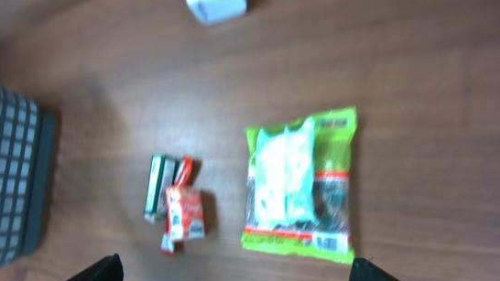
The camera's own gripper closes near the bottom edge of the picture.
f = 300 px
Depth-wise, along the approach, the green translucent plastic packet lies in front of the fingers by 8.3 inches.
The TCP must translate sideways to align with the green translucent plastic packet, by 3.7 inches to the right.
